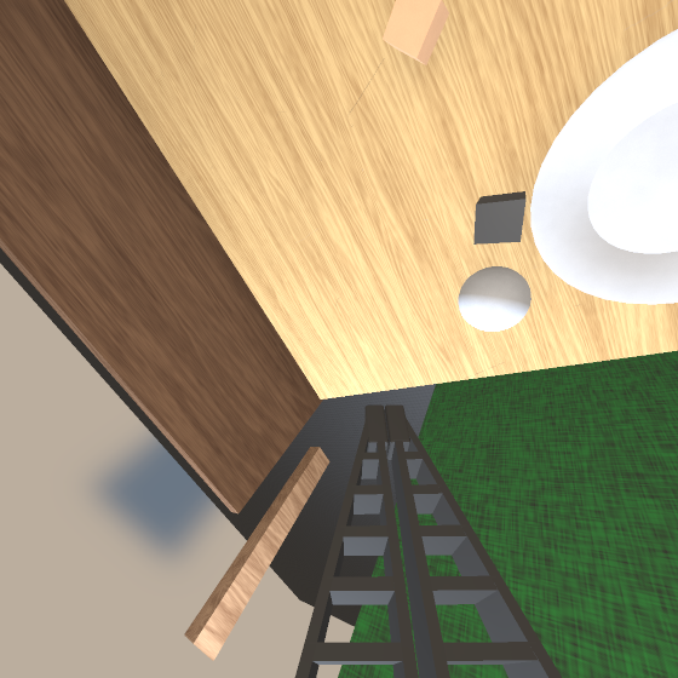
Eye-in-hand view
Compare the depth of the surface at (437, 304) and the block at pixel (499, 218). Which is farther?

the surface at (437, 304)

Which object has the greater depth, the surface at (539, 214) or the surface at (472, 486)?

the surface at (472, 486)

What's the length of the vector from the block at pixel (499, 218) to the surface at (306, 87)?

~245 mm

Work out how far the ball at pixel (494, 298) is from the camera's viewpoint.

~273 mm

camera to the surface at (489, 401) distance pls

~849 mm

